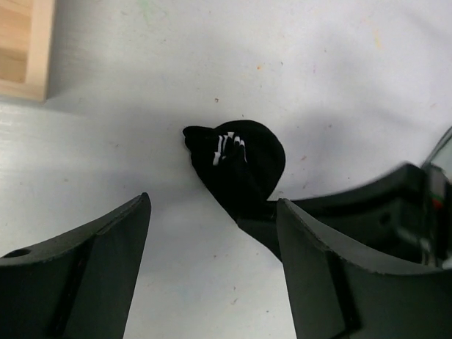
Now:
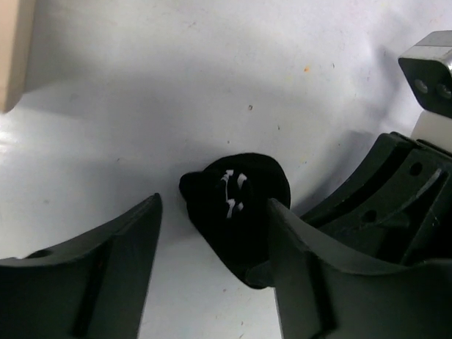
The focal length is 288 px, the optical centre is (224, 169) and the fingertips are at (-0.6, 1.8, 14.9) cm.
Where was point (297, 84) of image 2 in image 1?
[253, 81]
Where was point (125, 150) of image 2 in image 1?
[121, 137]
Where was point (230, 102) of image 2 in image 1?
[199, 97]
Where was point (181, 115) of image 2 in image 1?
[162, 109]
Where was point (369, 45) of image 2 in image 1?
[309, 45]
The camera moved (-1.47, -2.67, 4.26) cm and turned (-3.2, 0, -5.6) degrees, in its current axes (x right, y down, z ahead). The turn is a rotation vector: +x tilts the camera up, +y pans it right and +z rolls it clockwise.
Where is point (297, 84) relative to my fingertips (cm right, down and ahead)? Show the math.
Same point in image 1: (253, 81)
Lens distortion: small
Without the rotation = (253, 81) rotated by (3.2, 0, 5.6) degrees = (263, 66)
Disparity in x = 263 - 297 = -34 px
Pixels from centre = 263 - 224 = 39 px
Depth = (focal length * move right - pixels from centre * move ahead) / disparity = (288 * (-1.47) - 39 * 4.26) / (-34) = (-423.36 - 166.14) / (-34) = -589.5 / (-34) = 17.3 cm
Right of the camera = (x - centre x) * depth / focal length = (297 - 224) * 17.3 / 288 = 4.4 cm
Down from the camera = (y - centre y) * depth / focal length = (84 - 169) * 17.3 / 288 = -5.1 cm
Offset = (right, down, depth) - fingertips = (4.4, -5.1, 17.3) - (-0.6, 1.8, 14.9) = (5.0, -6.9, 2.4) cm
Between the fingers? no
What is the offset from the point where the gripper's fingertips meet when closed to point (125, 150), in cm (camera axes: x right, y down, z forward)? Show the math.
Same point in image 1: (121, 137)
Lens distortion: small
Without the rotation = (121, 137) rotated by (3.2, 0, 5.6) degrees = (125, 111)
Disparity in y = 111 - 150 = -39 px
Pixels from centre = 111 - 169 = -58 px
Depth = (focal length * move down - pixels from centre * move ahead) / disparity = (288 * (-2.67) - (-58) * 4.26) / (-39) = (-768.96 - (-247.08)) / (-39) = -521.88 / (-39) = 13.4 cm
Right of the camera = (x - centre x) * depth / focal length = (125 - 224) * 13.4 / 288 = -4.6 cm
Down from the camera = (y - centre y) * depth / focal length = (150 - 169) * 13.4 / 288 = -0.9 cm
Offset = (right, down, depth) - fingertips = (-4.6, -0.9, 13.4) - (-0.6, 1.8, 14.9) = (-4.0, -2.7, -1.5) cm
Between the fingers? no
